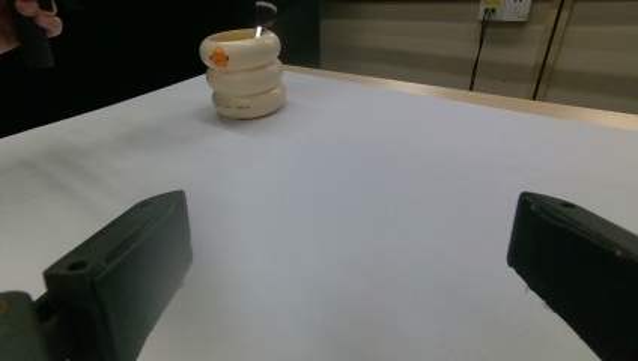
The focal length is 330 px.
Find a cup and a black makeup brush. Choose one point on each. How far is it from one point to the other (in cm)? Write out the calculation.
Cup: pixel (244, 72), depth ≈ 39.9 cm
Black makeup brush: pixel (262, 18), depth ≈ 42.4 cm
Gap in the image plane ≈ 8.1 cm
Depth gap = 42.4 - 39.9 = 2.5 cm
Distance = √(gap in the image plane² + depth gap²) = √(8.1² + 2.5²) = 8.5 cm
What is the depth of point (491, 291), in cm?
19.2
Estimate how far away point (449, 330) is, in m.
0.174
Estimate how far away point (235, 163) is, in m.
0.342
